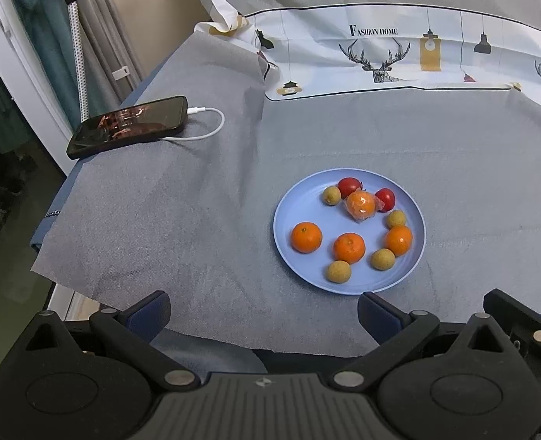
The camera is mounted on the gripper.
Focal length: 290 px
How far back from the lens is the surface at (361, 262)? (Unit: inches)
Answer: 13.6 in
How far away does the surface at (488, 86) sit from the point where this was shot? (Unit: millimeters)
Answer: 519 mm
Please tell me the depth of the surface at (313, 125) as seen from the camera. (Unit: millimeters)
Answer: 542 mm
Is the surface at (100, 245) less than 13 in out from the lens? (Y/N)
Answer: Y
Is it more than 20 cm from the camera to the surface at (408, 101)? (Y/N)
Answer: Y
